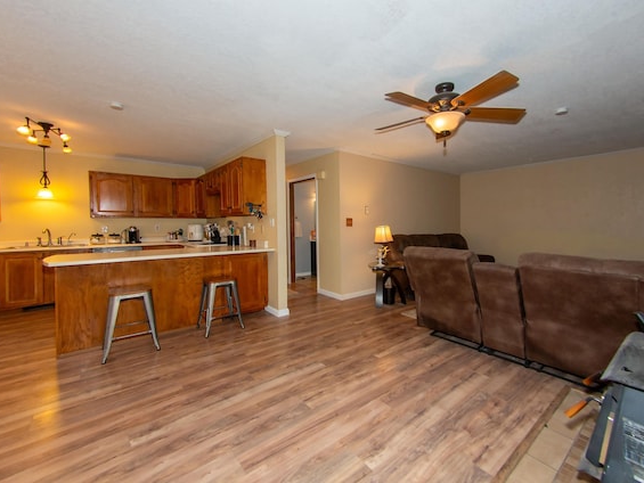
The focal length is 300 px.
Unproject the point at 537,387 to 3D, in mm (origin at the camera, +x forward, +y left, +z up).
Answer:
(2215, -1659, -1125)

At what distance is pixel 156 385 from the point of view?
238 centimetres

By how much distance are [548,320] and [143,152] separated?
19.4 ft

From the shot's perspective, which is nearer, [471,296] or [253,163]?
[471,296]

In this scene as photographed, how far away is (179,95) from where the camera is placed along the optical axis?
113 inches

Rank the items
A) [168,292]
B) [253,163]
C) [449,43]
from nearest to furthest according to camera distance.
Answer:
[449,43], [168,292], [253,163]

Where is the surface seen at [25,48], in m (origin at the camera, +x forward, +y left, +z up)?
(2.15, 2.05, 1.34)

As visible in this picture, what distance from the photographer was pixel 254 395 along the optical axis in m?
2.21

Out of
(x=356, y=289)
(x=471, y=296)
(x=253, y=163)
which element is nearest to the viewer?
(x=471, y=296)

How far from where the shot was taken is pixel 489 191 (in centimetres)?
679

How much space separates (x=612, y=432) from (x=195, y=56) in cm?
309

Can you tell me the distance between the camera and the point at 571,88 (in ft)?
8.77

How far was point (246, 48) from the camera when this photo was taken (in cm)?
211

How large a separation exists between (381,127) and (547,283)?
2.55 meters

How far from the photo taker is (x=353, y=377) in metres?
2.42

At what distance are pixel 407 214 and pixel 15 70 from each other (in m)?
5.51

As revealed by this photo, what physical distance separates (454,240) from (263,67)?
17.9ft

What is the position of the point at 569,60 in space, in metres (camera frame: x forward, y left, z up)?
(2.24, -1.93, 1.41)

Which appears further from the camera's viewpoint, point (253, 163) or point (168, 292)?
point (253, 163)

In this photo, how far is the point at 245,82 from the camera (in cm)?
262

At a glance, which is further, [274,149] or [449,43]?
[274,149]

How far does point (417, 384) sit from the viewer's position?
2.30 m

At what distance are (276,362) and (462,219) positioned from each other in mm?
6309
